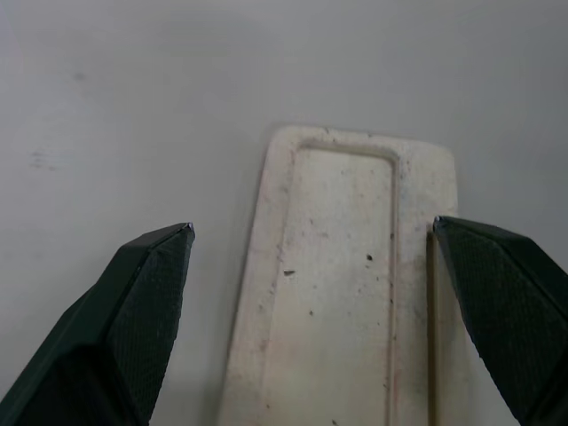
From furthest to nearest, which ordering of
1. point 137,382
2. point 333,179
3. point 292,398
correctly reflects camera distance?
1. point 333,179
2. point 292,398
3. point 137,382

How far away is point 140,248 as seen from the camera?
76mm

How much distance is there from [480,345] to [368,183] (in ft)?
0.178

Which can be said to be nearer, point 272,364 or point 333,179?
point 272,364

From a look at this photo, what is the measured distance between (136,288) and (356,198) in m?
0.068

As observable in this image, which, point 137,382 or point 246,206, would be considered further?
point 246,206

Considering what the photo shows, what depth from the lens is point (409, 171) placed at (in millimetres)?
111

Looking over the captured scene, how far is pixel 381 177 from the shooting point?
112mm

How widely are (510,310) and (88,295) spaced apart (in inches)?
3.22

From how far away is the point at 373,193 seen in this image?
0.359 feet

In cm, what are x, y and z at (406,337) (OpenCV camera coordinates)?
(3.3, 3.3, 9.4)

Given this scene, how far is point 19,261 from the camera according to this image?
0.321 ft

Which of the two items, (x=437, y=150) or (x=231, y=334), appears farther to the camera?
(x=437, y=150)

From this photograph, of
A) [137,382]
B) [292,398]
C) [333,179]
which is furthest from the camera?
[333,179]

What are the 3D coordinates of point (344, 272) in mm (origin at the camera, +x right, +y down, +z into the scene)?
(17, 16, 99)

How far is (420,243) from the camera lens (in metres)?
0.103

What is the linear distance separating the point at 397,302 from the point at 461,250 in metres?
0.022

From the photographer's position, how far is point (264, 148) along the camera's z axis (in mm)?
114

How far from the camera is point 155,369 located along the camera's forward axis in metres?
0.073

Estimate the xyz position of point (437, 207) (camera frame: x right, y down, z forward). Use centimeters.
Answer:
(4.7, -0.2, 10.8)

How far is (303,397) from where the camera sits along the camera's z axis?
87 mm

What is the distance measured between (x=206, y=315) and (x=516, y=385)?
72 millimetres

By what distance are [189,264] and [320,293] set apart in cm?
3.8
